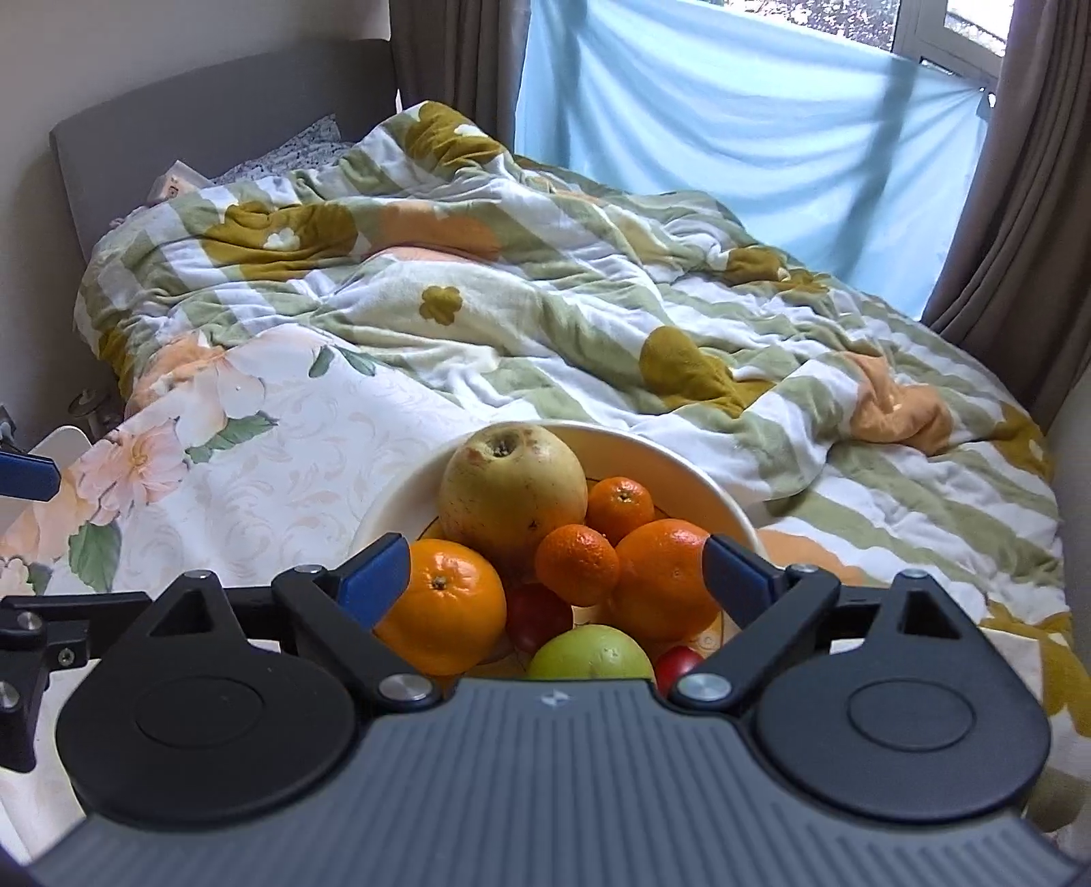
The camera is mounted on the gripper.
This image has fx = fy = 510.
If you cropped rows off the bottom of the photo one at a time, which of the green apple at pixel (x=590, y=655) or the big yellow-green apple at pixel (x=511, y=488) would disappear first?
the green apple
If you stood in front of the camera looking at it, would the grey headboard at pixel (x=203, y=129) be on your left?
no
